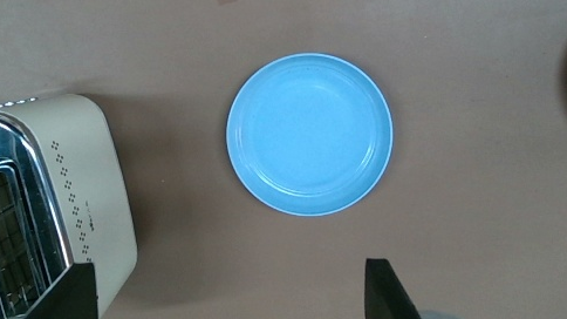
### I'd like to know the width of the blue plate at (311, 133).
approximately 199 mm

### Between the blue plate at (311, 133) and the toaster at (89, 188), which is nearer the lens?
the toaster

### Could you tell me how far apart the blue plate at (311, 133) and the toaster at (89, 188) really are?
approximately 260 mm

